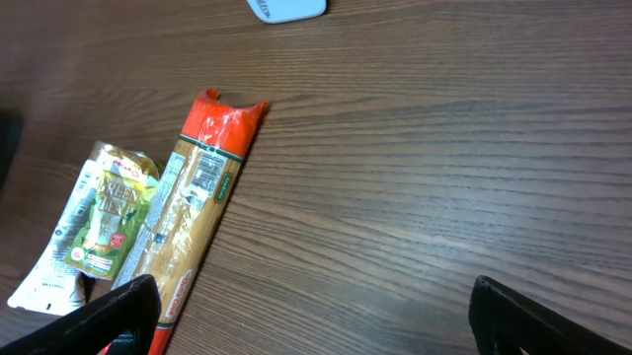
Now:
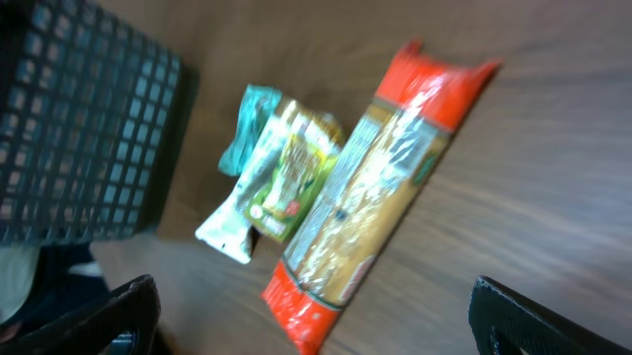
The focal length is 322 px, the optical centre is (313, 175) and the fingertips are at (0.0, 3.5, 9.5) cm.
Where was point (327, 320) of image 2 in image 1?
[160, 340]
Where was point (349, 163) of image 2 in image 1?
[163, 190]
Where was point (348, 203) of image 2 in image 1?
[165, 225]
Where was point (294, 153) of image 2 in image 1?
[110, 187]
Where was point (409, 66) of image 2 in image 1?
[204, 107]
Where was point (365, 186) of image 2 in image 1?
[178, 209]
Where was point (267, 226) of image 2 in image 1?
[92, 265]
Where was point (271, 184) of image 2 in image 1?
[89, 222]
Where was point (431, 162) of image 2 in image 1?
[228, 182]
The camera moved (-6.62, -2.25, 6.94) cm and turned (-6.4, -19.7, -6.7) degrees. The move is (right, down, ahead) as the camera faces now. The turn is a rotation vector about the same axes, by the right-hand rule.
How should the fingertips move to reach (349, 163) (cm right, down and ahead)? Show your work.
Match in image 1: (163, 190)
Lens distortion: small
Corrected for the turn = (163, 190) rotated by (6.4, 19.7, 6.7) degrees = (284, 144)
Disparity in x = 284 - 349 = -65 px
Pixels from centre = 284 - 313 = -29 px
Depth = (focal length × move right - pixels from centre × move ahead) / disparity = (322 × (-6.62) - (-29) × 6.94) / (-65) = (-2131.64 - (-201.26)) / (-65) = -1930.38 / (-65) = 29.7 cm
Right of the camera = (x - centre x) × depth / focal length = (349 - 313) × 29.7 / 322 = 3.3 cm
Down from the camera = (y - centre y) × depth / focal length = (163 - 175) × 29.7 / 322 = -1.1 cm
Offset = (right, down, depth) - fingertips = (3.3, -1.1, 29.7) - (0.0, 3.5, 9.5) = (3.3, -4.6, 20.2) cm
Between the fingers? no
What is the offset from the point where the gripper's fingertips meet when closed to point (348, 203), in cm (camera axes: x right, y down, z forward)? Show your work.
Match in image 1: (165, 225)
Lens distortion: small
Corrected for the turn = (165, 225) rotated by (6.4, 19.7, 6.7) degrees = (283, 176)
Disparity in x = 283 - 348 = -65 px
Pixels from centre = 283 - 313 = -30 px
Depth = (focal length × move right - pixels from centre × move ahead) / disparity = (322 × (-6.62) - (-30) × 6.94) / (-65) = (-2131.64 - (-208.2)) / (-65) = -1923.44 / (-65) = 29.6 cm
Right of the camera = (x - centre x) × depth / focal length = (348 - 313) × 29.6 / 322 = 3.2 cm
Down from the camera = (y - centre y) × depth / focal length = (203 - 175) × 29.6 / 322 = 2.6 cm
Offset = (right, down, depth) - fingertips = (3.2, 2.6, 29.6) - (0.0, 3.5, 9.5) = (3.2, -0.9, 20.1) cm
Between the fingers? no
